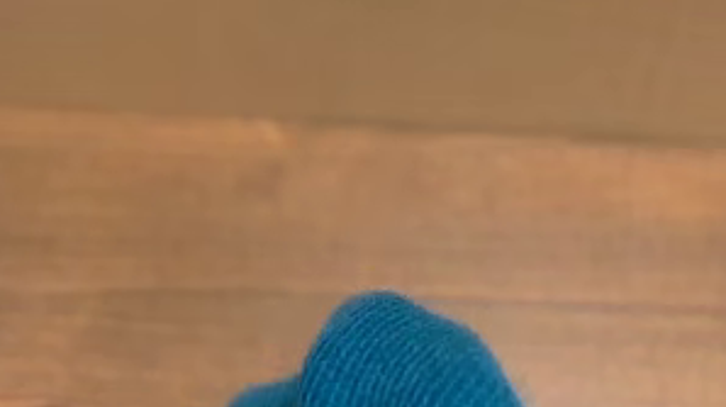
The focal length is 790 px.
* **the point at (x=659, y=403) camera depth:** 0.507 meters
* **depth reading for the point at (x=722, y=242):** 0.589 meters
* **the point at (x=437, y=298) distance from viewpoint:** 0.553 meters
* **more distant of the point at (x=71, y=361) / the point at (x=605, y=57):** The point at (x=605, y=57)
